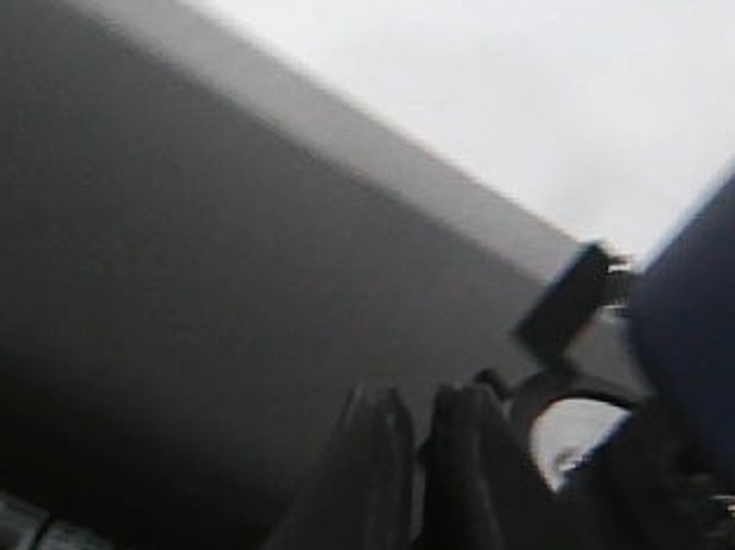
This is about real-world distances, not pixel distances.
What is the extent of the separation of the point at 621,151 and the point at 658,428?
0.265 metres

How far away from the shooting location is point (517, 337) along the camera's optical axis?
0.450m

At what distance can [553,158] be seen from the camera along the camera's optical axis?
24.22 inches

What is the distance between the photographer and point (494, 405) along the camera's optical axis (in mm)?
106

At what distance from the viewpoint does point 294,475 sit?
328mm

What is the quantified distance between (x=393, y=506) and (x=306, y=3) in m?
0.503

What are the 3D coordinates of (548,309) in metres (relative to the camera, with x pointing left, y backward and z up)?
(-0.069, -0.442, -0.013)

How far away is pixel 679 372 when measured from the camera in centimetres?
33.3

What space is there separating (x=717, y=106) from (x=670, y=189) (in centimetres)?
5.3

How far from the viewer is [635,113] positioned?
603 millimetres

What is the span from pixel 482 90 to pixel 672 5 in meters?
0.106

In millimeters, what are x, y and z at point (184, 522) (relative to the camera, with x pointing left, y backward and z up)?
(44, -290, -59)

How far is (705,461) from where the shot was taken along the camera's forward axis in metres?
0.326

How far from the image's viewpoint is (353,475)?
0.091 meters

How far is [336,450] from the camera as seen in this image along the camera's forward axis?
100 mm

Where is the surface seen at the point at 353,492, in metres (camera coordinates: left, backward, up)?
(0.001, -0.088, -0.016)

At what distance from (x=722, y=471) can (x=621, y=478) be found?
0.215 feet
